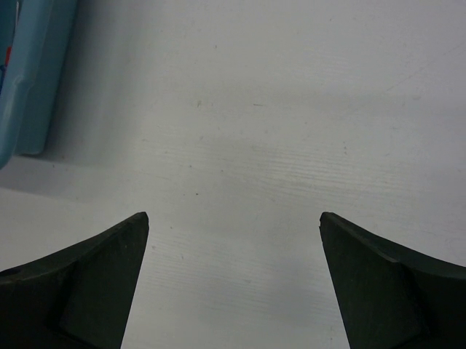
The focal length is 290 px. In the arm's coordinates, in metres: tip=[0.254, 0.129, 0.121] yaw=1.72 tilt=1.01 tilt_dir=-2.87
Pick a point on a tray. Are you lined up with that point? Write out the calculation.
Tray: at (28, 73)
Spot straight below the gripper: (260, 221)
Gap right in the image: about -0.180 m
Gap up in the image: about 0.124 m
Image right, in the arm's axes = (cos(yaw), sin(yaw)) = (cos(1.72), sin(1.72)) = (-0.149, 0.989)
Image up, in the arm's axes = (-sin(yaw), cos(yaw)) = (-0.989, -0.149)
Move = gap right * image right + gap up * image up = -0.180 * (-0.149, 0.989) + 0.124 * (-0.989, -0.149) = (-0.096, -0.196) m
Target = tip + move = (0.254, 0.129) + (-0.096, -0.196) = (0.158, -0.067) m
Distance to move = sqrt((-0.096)^2 + (-0.196)^2) = 0.218 m
Lined up (within 0.02 m)? 0.218 >= 0.02, so no
